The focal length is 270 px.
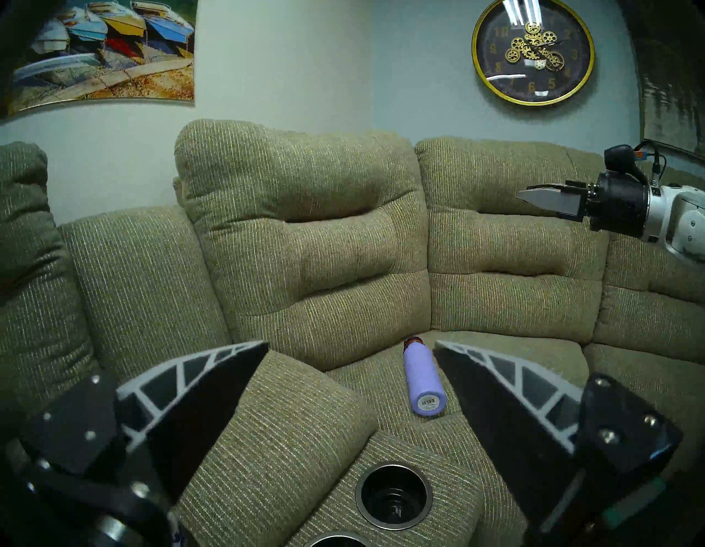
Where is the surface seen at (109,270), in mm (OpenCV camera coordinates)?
(-477, -4, 463)

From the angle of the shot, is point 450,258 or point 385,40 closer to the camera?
point 450,258

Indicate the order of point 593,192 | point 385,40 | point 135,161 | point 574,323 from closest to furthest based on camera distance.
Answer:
point 593,192, point 135,161, point 574,323, point 385,40

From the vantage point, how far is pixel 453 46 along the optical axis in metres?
1.215

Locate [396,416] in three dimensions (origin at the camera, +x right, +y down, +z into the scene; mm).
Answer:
(96, 301, 540)

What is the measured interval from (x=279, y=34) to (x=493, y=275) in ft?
4.203

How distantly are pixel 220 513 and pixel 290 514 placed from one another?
84 mm

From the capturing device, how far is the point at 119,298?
1.540 ft

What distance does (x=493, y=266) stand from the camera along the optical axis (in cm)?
87.9

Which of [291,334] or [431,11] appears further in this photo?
[431,11]

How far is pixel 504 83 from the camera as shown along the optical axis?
111.9 centimetres

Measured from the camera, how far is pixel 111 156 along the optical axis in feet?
2.083

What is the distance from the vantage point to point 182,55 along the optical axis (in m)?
0.709

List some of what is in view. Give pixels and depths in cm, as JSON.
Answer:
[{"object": "clock", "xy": [533, 52], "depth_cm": 98.0}, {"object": "console", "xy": [433, 471], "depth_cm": 36.9}]

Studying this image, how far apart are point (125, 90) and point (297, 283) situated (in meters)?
0.764

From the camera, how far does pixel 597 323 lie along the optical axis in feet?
2.596

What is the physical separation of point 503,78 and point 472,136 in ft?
1.029

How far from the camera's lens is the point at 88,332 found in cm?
40.3
